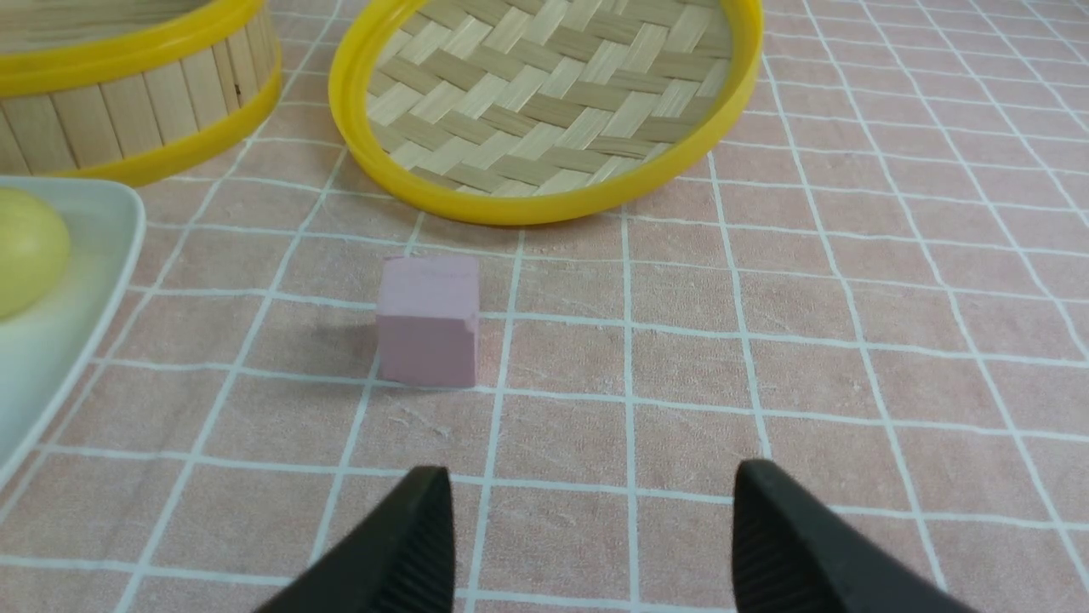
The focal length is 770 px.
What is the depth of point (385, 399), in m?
0.280
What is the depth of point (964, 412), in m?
0.293
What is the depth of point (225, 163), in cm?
38.5
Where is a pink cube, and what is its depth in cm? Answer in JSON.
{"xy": [428, 322], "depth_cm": 26.5}
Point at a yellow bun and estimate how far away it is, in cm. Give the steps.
Pixel: (25, 250)
Edges: (36, 197), (36, 305)
Apparent size = 305 - 197 = 108 px
Real size ≈ 4.1 cm
Distance from the camera = focal length · real size / apparent size = 770 · 4.1 / 108 = 29.2 cm
